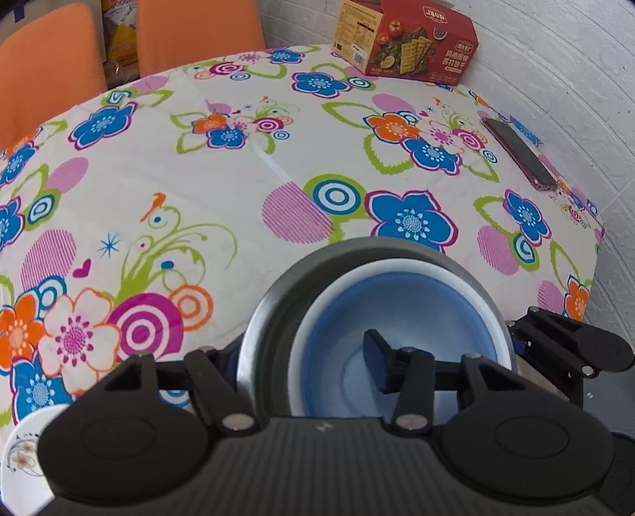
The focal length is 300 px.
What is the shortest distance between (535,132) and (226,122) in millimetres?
529

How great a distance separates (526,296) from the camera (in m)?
0.23

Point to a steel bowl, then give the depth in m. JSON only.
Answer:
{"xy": [270, 318], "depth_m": 0.125}

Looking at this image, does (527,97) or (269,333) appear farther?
(527,97)

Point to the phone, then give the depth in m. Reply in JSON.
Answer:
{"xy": [520, 153], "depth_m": 0.362}

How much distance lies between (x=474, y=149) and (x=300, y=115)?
0.23 metres

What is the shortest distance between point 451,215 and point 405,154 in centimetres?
8.6

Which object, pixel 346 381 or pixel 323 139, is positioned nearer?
pixel 346 381

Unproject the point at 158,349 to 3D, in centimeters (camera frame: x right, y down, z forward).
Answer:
(-10.0, 5.0, 14.8)

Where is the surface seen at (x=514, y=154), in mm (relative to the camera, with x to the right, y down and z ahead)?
(280, -165, 357)

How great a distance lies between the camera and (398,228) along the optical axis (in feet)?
0.77

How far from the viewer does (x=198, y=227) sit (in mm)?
196

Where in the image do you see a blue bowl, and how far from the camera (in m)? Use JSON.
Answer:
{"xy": [401, 318], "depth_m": 0.155}

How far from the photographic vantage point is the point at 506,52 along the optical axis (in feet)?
1.21

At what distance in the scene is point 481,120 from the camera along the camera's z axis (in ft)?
1.33

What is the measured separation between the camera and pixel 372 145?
0.942 ft

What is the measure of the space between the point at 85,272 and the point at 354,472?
21.2cm

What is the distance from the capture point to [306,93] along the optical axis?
0.32 m

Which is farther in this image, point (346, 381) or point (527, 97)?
point (527, 97)

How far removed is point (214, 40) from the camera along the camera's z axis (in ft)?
1.99
